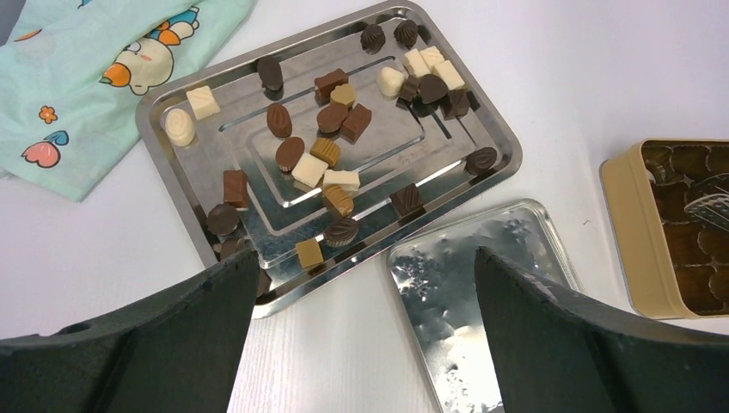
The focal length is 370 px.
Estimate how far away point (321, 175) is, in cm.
36.6
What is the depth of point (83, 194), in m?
0.338
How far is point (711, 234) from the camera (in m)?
0.365
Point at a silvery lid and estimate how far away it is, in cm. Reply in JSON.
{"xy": [448, 293], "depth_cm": 36.1}
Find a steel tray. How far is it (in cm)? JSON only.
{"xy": [387, 142], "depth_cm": 40.2}
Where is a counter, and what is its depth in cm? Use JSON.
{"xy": [602, 70], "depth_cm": 47.3}
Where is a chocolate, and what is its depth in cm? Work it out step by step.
Position in the image: (325, 152)
Edge pixels: (315, 142), (338, 159)
Apparent size = sqrt((338 - 315)^2 + (159 - 142)^2) = 29 px
Actual size ≈ 2.9 cm
Distance = focal length * actual size / apparent size = 370 * 2.9 / 29 = 37.0 cm
